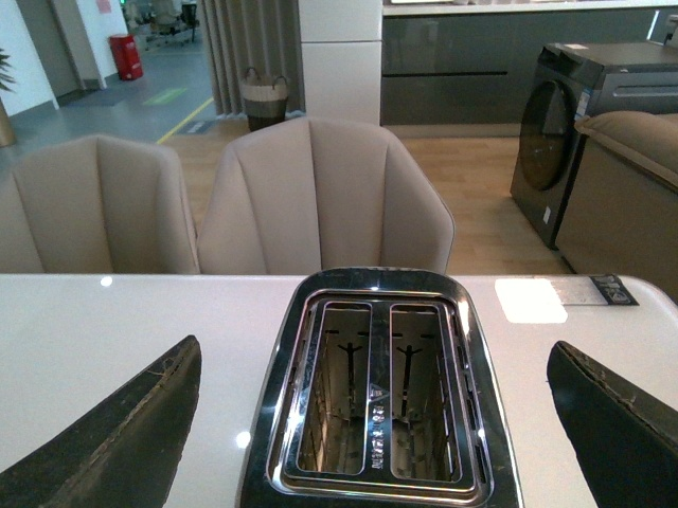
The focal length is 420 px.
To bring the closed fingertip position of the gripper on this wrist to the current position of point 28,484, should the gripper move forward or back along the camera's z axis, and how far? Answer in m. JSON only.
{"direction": "back", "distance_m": 0.042}

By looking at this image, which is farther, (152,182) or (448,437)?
(152,182)

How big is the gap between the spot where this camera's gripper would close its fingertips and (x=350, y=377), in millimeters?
300

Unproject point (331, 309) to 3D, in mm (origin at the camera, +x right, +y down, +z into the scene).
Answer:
(-7, 42, 346)

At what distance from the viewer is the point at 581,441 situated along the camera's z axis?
8.8 centimetres

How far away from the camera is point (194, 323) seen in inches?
24.52

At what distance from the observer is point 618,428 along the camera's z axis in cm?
7.8

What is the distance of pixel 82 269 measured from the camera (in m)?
0.87

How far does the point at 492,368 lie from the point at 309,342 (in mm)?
130

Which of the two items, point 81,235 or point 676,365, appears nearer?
point 676,365

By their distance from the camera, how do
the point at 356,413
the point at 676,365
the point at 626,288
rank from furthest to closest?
the point at 626,288 > the point at 676,365 > the point at 356,413

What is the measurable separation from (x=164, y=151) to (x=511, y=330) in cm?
68.0

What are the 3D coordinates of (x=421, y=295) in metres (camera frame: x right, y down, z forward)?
(0.067, 0.031, 0.345)

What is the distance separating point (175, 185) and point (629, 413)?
31.53 inches

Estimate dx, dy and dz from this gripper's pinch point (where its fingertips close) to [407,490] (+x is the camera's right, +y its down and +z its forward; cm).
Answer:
(2.7, 9.7, 11.5)

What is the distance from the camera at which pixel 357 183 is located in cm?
86.2

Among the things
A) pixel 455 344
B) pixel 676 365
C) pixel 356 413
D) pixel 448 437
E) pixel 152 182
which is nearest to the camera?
pixel 448 437

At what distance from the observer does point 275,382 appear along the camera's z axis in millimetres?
280

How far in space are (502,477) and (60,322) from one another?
65.5 cm

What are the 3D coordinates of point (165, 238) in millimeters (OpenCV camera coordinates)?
(-315, -36, 766)

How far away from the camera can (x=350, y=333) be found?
35.7 cm

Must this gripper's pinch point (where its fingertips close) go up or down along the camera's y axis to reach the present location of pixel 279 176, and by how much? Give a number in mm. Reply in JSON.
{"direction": "up", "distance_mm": 187}

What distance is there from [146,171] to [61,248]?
9.96 inches

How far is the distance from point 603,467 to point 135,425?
88 mm

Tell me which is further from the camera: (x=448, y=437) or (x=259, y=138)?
(x=259, y=138)

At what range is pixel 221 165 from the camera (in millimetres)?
818

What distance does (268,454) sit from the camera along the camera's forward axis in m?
0.23
